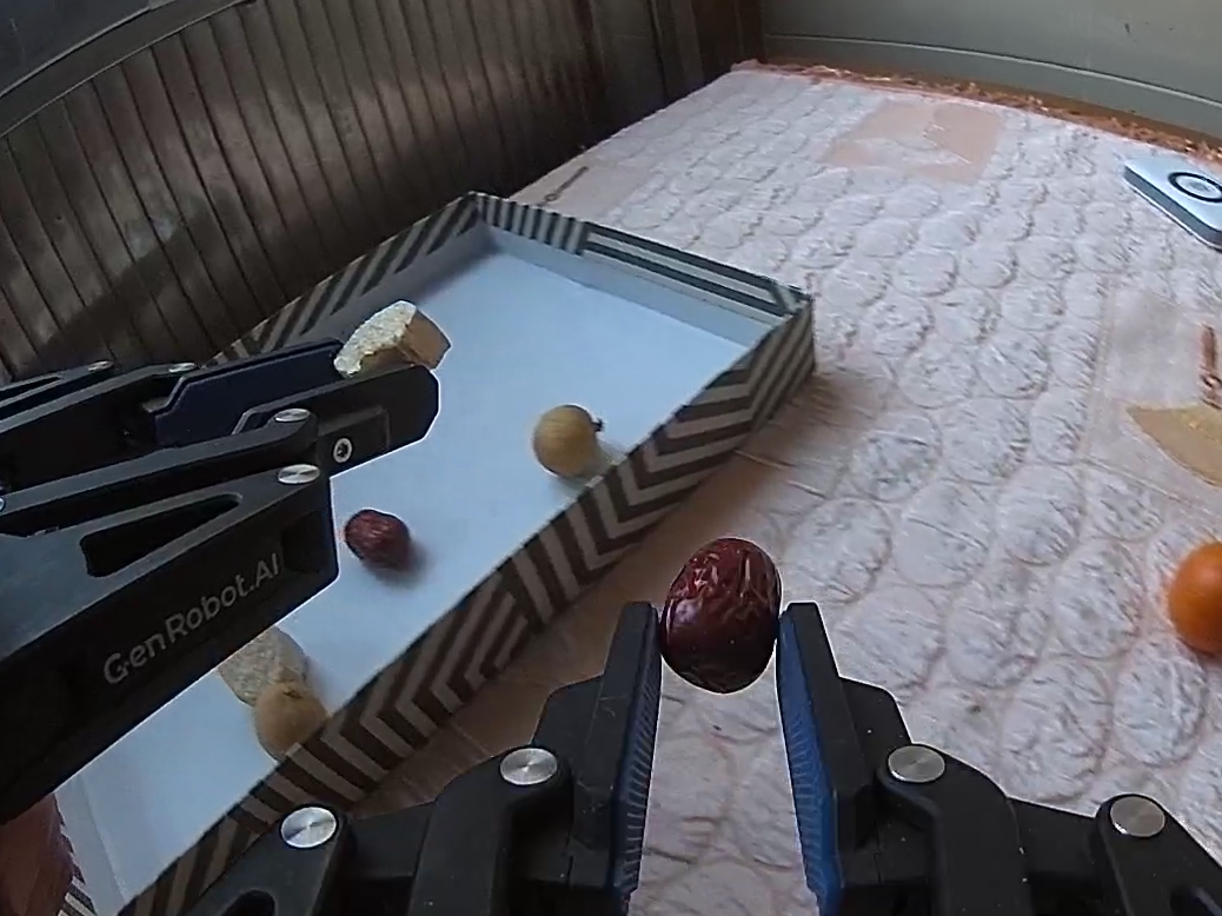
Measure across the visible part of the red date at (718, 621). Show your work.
True span ≈ 2.7 cm
Opposite edges: (704, 689), (737, 538)
Span in pixels = √((737 - 704)² + (689 - 538)²) = 155 px
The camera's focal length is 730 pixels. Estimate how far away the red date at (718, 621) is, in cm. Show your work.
Depth = focal length · true span / span in pixels = 730 · 2.7 / 155 = 12.7 cm
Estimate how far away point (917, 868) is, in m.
0.07
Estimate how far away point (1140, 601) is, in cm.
19.1
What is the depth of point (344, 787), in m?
0.17
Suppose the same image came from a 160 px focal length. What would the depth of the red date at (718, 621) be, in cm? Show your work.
Depth = focal length · true span / span in pixels = 160 · 2.7 / 155 = 2.8 cm
